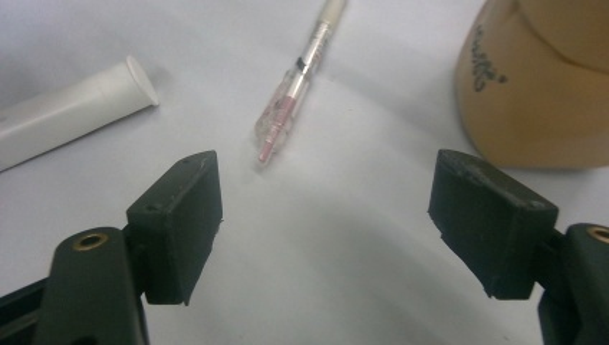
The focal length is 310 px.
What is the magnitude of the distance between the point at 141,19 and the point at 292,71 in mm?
118

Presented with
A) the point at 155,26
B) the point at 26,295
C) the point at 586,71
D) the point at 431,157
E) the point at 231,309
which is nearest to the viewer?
the point at 26,295

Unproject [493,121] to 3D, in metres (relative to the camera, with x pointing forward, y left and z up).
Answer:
(0.123, -0.075, 0.020)

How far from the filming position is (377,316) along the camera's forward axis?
0.114m

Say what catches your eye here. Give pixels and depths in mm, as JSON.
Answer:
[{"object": "holder", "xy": [539, 92], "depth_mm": 102}, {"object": "tube", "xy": [71, 111], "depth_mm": 146}]

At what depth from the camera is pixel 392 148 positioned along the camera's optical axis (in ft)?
0.483

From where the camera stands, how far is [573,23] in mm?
85

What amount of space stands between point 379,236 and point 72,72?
0.200 meters

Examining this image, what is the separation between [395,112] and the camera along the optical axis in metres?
0.157

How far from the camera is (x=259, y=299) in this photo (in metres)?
0.119

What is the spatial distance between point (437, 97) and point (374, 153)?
0.158 feet

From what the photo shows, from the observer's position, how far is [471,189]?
8.1 centimetres

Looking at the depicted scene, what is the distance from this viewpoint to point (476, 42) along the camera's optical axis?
0.431ft

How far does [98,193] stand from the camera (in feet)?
0.478

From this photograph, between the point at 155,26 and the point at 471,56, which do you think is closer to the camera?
the point at 471,56

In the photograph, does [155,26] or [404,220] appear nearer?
[404,220]

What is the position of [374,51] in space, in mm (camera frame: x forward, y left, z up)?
(179, -40, 70)

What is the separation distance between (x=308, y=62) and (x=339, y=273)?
0.109 m
